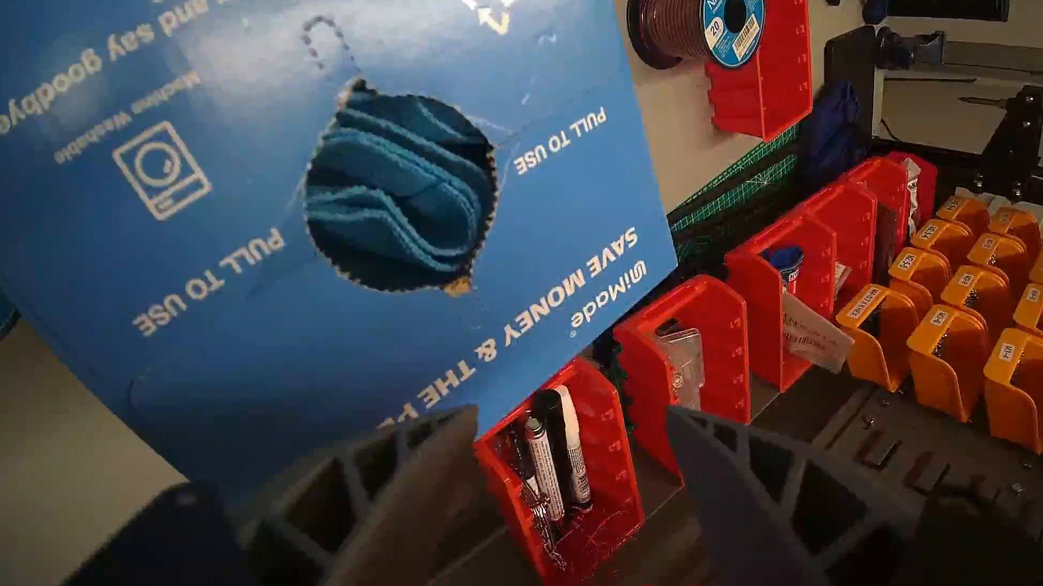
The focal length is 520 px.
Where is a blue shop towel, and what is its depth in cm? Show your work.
Pixel: (401, 199)
Edges: (367, 287), (433, 99)
Span in the image = √((433 - 367)² + (287 - 99)²) = 199 px
Actual span ≈ 5.4 cm
Depth = focal length · actual span / span in the image = 520 · 5.4 / 199 = 14.1 cm
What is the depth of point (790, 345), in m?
0.552
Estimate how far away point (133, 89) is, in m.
0.096
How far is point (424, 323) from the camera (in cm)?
15.4
